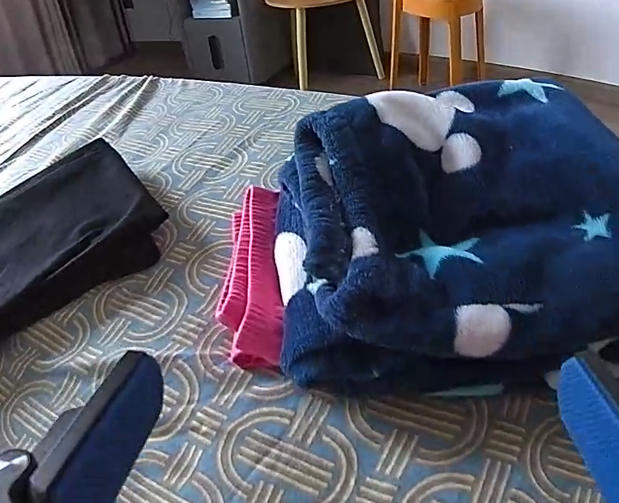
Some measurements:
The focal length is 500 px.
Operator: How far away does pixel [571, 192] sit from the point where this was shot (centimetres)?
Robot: Roughly 25.4 centimetres
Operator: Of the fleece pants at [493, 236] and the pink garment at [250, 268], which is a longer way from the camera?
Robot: The pink garment
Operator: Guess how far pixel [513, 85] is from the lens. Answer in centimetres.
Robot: Roughly 31.5 centimetres
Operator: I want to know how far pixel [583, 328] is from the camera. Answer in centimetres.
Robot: Roughly 21.6 centimetres
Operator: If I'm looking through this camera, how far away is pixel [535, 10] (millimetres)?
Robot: Roughly 1677 millimetres
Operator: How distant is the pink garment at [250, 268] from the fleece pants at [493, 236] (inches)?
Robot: Roughly 6.4 inches
